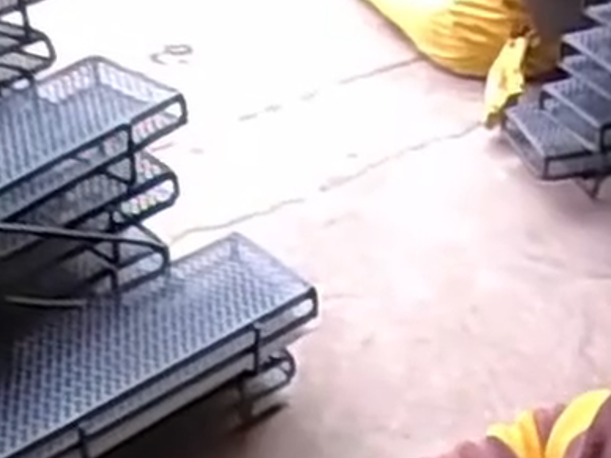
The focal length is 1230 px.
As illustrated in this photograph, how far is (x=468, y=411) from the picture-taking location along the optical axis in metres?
1.46

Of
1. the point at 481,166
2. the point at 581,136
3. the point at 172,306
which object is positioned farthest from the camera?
the point at 481,166

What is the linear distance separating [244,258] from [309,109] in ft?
2.02

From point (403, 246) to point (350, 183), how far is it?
18.1 cm

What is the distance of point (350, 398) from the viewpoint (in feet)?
4.77

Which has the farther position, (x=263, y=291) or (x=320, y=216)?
(x=320, y=216)

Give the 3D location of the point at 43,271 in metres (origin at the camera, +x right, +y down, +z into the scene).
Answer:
(-0.279, 0.046, 1.353)

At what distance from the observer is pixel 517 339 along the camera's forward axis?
155.5 centimetres

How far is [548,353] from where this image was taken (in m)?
1.54

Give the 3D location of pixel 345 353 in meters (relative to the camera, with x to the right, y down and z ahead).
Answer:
(0.050, 0.154, 1.512)

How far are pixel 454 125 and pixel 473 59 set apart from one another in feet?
0.43

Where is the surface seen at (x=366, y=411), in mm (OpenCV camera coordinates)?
(72, 216, 1444)

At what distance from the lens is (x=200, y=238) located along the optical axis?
170.1cm

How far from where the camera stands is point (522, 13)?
6.616 ft

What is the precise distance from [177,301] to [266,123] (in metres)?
0.60

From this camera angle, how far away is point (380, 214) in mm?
1719

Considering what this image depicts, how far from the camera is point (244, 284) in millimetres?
1418

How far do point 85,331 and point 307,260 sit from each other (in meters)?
0.41

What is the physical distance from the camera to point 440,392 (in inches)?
58.42

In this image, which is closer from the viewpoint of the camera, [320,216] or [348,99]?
[320,216]

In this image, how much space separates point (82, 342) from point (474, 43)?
985mm

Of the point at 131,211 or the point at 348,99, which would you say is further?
the point at 348,99

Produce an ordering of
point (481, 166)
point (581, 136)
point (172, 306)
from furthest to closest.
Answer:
point (481, 166), point (581, 136), point (172, 306)
